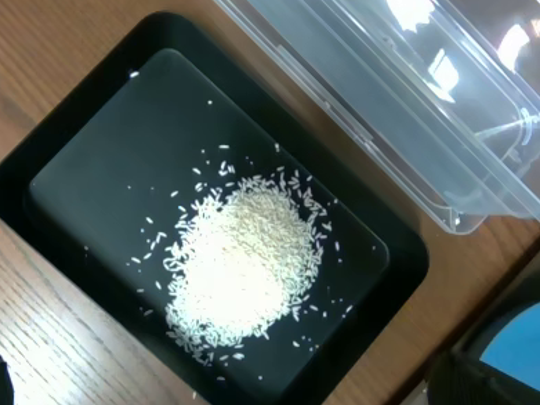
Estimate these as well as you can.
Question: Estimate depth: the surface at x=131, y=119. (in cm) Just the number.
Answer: 33.7

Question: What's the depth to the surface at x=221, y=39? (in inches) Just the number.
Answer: 14.1

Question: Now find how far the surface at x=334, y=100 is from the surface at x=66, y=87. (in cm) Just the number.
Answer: 21.1

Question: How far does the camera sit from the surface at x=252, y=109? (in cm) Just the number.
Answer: 35.5

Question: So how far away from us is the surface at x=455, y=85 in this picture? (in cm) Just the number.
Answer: 39.8

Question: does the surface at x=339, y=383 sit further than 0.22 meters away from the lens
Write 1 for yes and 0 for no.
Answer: 1

